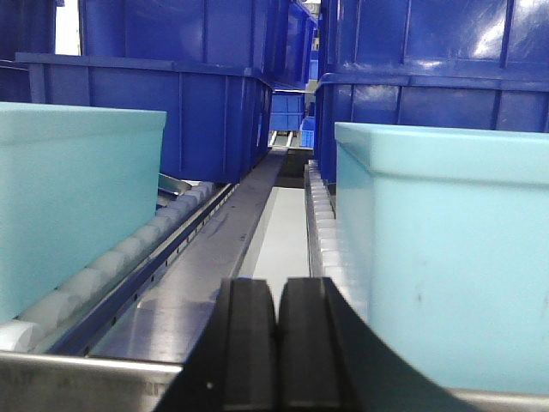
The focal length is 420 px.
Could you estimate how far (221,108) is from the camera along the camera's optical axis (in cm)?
58.9

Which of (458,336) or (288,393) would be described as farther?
(458,336)

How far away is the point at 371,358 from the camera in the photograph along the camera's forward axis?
0.250 ft

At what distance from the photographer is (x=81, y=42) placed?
0.72 metres

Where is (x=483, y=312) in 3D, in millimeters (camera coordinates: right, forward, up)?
(89, 183, -51)

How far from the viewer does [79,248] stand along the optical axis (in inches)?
11.78

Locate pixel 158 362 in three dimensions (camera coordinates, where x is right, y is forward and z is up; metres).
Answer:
(-0.053, 0.197, -0.079)

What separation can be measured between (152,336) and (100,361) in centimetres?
2.6

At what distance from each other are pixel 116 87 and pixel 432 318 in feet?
1.75

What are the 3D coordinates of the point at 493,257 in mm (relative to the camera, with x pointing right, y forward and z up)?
(89, 174, -27)

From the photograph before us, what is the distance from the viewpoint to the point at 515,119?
1.856ft

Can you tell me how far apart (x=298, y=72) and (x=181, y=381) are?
3.034 ft

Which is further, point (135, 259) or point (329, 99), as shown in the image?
point (329, 99)

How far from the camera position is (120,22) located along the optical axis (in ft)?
2.33

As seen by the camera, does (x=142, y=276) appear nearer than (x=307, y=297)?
No

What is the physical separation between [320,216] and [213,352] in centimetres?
41.0

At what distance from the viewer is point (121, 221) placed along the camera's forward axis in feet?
1.19

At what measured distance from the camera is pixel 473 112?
569mm

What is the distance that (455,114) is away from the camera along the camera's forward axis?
1.877 ft

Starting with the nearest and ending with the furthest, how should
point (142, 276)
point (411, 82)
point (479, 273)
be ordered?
point (479, 273), point (142, 276), point (411, 82)

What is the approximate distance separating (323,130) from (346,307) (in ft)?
1.80

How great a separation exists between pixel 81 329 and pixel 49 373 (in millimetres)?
69

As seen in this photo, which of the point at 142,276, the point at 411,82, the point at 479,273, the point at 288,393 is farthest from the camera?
the point at 411,82
